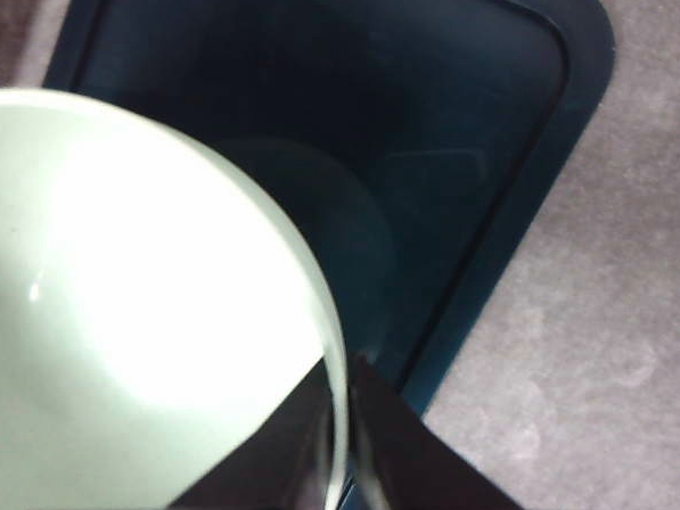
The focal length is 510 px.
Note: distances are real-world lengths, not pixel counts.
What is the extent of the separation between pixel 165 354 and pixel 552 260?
0.403ft

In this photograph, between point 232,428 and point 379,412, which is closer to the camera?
point 379,412

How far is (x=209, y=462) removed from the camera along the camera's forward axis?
15.1 centimetres

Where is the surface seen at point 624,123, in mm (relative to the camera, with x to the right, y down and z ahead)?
(81, -37, 147)

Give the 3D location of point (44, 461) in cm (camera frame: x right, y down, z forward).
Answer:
(-8.8, 6.2, 15.5)

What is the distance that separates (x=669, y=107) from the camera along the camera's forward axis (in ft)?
0.472

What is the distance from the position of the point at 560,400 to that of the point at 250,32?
0.489 feet

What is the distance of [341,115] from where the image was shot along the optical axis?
6.18 inches

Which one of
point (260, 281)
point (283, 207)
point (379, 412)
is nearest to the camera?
point (379, 412)

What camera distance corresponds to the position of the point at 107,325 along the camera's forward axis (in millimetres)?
164

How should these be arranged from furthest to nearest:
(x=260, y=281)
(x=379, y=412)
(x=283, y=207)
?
(x=283, y=207), (x=260, y=281), (x=379, y=412)

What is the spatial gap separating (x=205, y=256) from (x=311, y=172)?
42 millimetres

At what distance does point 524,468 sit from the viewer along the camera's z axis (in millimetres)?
167

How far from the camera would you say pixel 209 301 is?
0.155 meters

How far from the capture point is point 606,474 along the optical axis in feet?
0.535

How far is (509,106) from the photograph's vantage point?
14.7cm

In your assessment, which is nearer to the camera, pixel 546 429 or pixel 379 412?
pixel 379 412

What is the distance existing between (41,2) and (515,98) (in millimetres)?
156

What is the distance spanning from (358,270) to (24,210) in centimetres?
9.7

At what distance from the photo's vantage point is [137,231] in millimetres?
151

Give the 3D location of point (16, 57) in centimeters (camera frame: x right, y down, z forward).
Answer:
(-11.0, -6.7, 17.5)

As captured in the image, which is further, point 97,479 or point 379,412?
point 97,479

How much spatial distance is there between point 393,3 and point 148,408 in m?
0.144
